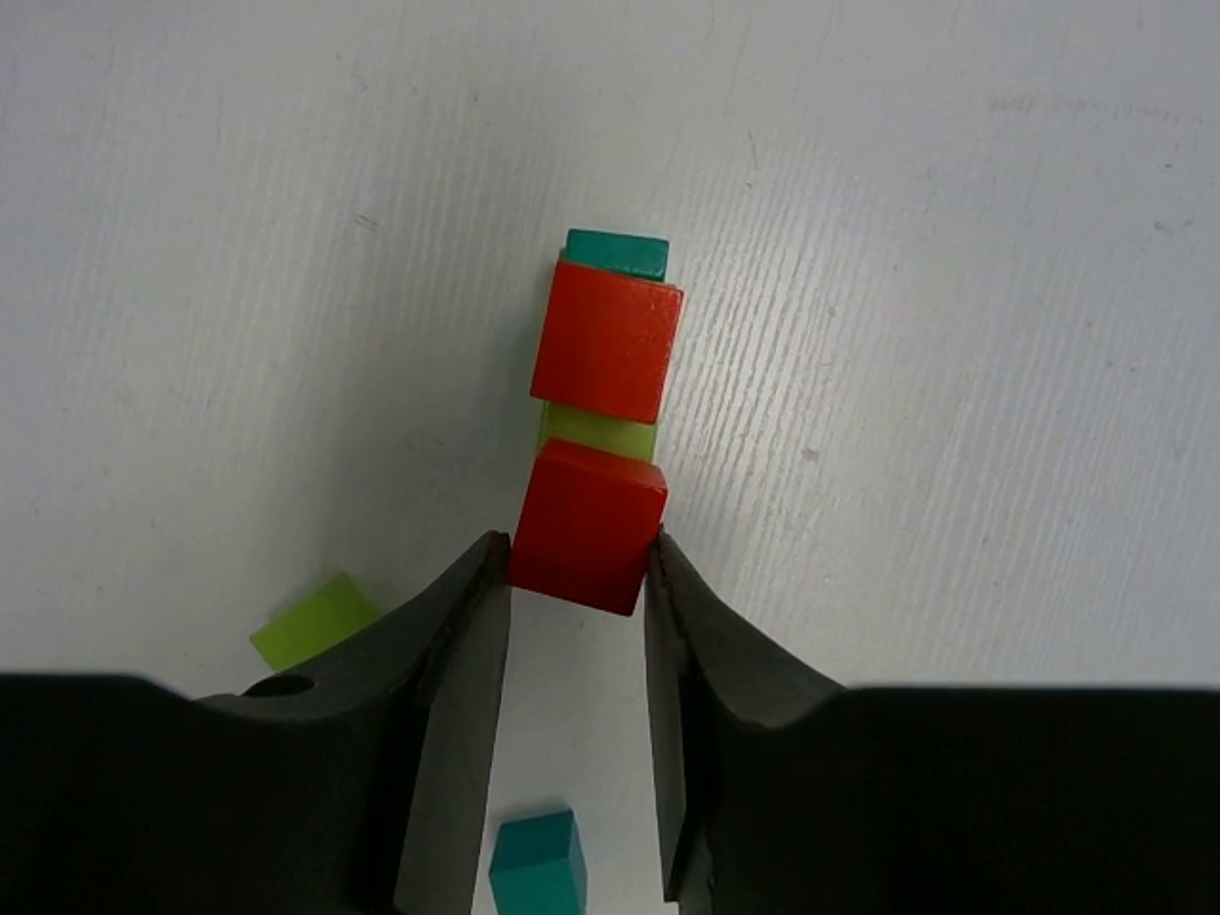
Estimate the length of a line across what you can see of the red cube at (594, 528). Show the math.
Real span: about 2.3 cm
Opposite edges: (523, 508), (648, 543)
Span in the image = sqrt((648 - 523)^2 + (543 - 508)^2) = 130 px
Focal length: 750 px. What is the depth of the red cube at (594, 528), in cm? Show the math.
Depth = focal length * real span / span in the image = 750 * 2.3 / 130 = 13.3 cm
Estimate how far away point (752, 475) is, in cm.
23.5
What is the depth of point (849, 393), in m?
0.23
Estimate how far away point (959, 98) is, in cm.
22.2
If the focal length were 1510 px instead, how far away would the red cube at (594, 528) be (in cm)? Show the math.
Depth = focal length * real span / span in the image = 1510 * 2.3 / 130 = 26.7 cm
